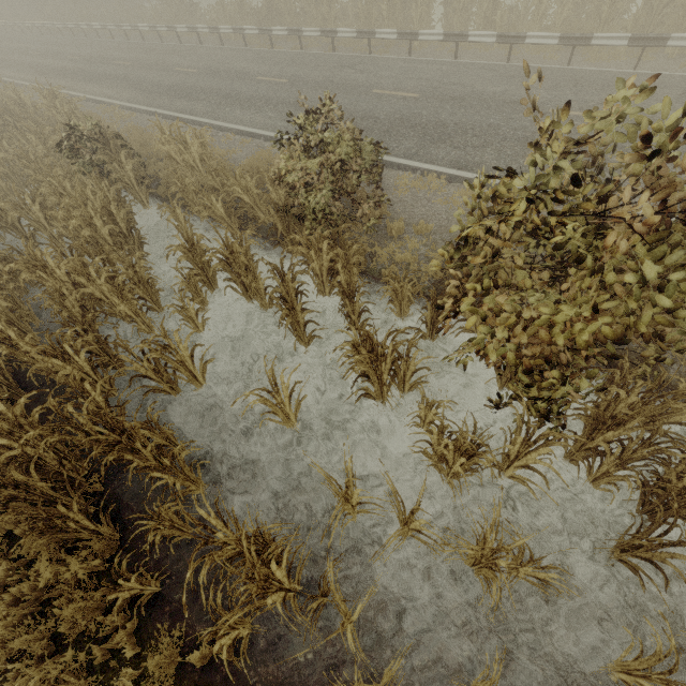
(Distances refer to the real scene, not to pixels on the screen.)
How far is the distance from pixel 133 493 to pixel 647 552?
21.9 ft

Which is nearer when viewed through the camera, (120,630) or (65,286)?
(120,630)

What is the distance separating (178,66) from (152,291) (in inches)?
656

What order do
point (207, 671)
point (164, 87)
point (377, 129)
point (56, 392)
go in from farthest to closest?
1. point (164, 87)
2. point (377, 129)
3. point (56, 392)
4. point (207, 671)

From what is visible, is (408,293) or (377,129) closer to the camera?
(408,293)

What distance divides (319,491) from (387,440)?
1.29 m

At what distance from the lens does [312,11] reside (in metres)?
16.9

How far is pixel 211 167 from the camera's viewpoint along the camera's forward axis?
980 centimetres

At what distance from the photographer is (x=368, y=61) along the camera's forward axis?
14.2 metres

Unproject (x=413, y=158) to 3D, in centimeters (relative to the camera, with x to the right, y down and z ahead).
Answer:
(190, -501, 929)

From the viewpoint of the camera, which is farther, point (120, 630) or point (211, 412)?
point (211, 412)

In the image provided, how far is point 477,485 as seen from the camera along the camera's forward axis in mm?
4898

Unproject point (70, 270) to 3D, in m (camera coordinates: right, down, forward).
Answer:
(-5.69, -1.51, 7.15)

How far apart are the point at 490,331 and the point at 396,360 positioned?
4.92ft

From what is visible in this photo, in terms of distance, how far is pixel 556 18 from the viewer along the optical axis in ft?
40.7

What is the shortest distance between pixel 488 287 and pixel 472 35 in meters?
13.9

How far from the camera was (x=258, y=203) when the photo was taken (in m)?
8.20

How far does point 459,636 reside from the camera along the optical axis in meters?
3.94

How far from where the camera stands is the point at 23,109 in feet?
43.2

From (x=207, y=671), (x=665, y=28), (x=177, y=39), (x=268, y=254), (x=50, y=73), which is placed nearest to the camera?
(x=207, y=671)

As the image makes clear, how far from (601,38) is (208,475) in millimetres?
16205

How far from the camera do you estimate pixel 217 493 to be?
5211 millimetres

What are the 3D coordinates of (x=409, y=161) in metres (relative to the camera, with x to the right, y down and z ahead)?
(1.80, -4.89, 9.23)
